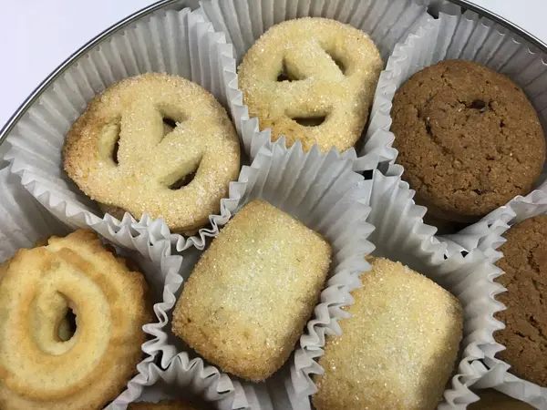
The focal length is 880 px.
Q: Find the true width of the rectangular cookie at [252, 292]. Use cm.
A: Somewhere near 3.3 centimetres.
Q: How wide does the swirl ring cookie at [155, 150] measure, in cm?
A: It measures about 4.9 centimetres.
Q: What's the depth to the white paper cupcake liner at [320, 212], in cm?
A: The camera is 25.6 centimetres from the white paper cupcake liner at [320, 212].
Q: Edge to edge, how wide is the brown round cookie at [466, 138], in cm?
A: 4.5 centimetres, roughly.
